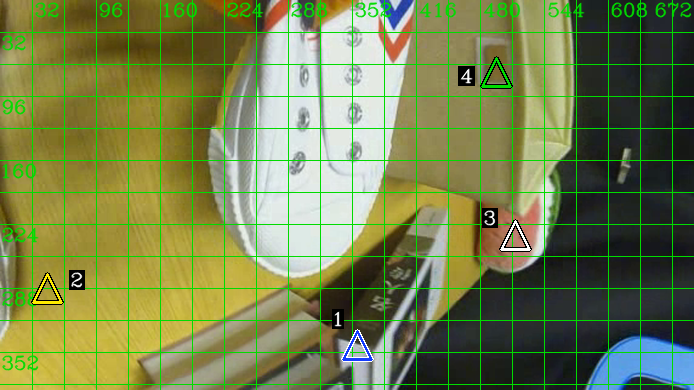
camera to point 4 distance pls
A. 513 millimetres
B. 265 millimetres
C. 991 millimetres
B
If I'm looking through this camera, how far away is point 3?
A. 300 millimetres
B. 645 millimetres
B
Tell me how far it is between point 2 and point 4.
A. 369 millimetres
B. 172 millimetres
A
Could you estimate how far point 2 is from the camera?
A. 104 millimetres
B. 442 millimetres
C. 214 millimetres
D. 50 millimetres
C
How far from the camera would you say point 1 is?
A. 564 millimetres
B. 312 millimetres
B
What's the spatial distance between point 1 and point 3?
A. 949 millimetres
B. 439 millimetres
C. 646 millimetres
B
